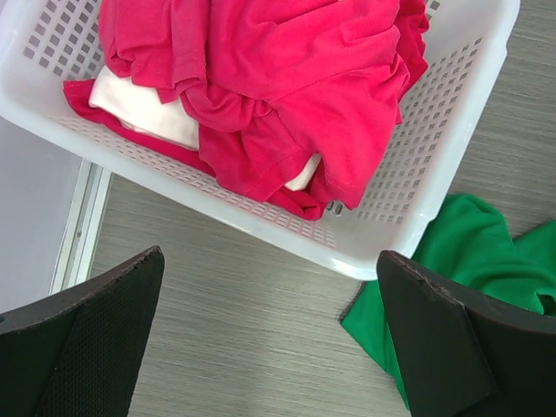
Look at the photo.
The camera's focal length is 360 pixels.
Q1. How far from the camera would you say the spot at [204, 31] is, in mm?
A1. 266 mm, roughly.

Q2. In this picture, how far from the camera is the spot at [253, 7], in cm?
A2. The camera is 25.9 cm from the spot at [253, 7].

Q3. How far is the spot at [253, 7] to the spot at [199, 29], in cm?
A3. It's about 4.3 cm.

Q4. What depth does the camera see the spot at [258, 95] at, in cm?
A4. I'd say 26.4 cm.

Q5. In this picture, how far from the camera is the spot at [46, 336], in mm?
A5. It's 71 mm away.

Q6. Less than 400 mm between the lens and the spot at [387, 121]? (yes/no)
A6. yes

